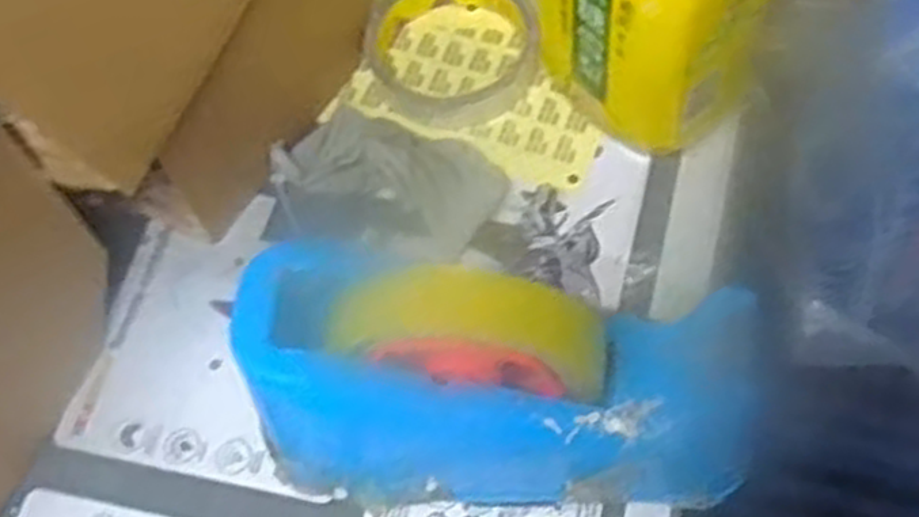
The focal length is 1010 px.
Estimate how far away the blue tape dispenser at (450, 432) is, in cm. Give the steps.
Opposite edges: (234, 362), (760, 416)
Actual span ~ 20.6 cm
Apparent span = sqrt((760 - 234)**2 + (416 - 362)**2) = 529 px
Depth = focal length * actual span / apparent span = 1010 * 20.6 / 529 = 39.3 cm
